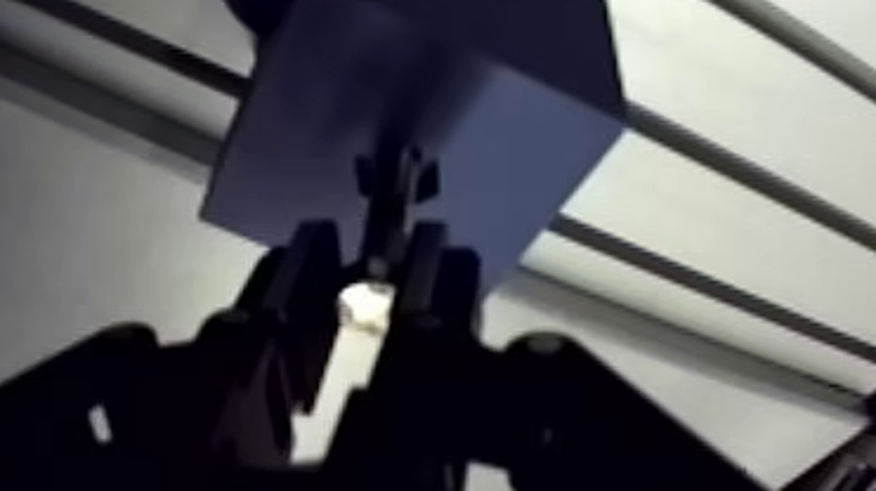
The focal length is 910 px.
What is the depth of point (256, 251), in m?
0.294
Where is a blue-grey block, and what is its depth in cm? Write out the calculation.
Position in the image: (426, 20)
Edge pixels: (261, 42), (624, 107)
Apparent span = √((624 − 261)² + (107 − 42)²) = 369 px
Real span ≈ 7.8 cm
Distance from the camera = focal length × real span ÷ apparent span = 910 × 7.8 ÷ 369 = 19.2 cm
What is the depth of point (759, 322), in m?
0.345
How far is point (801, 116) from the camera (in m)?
0.281
